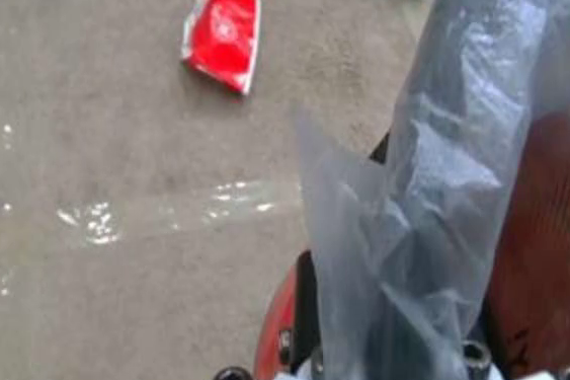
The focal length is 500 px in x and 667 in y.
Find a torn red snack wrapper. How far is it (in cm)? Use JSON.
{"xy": [220, 45], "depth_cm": 66.7}
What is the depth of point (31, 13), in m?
0.668
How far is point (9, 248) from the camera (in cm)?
53.6
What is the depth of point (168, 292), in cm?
55.2
